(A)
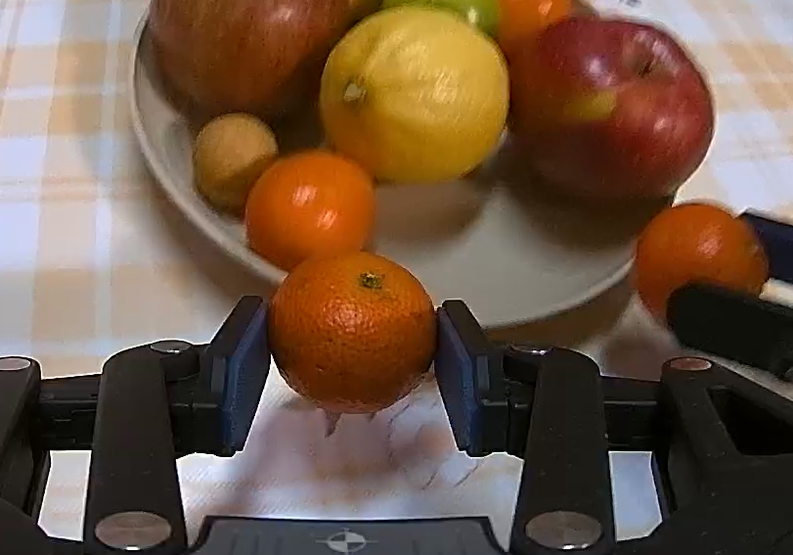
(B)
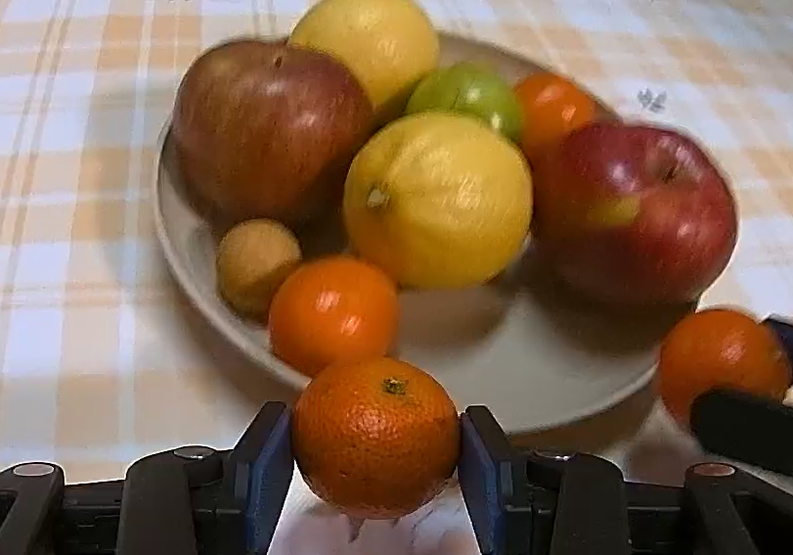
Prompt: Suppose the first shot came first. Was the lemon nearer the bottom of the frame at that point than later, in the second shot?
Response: no

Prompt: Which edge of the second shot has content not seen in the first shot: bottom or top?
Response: top

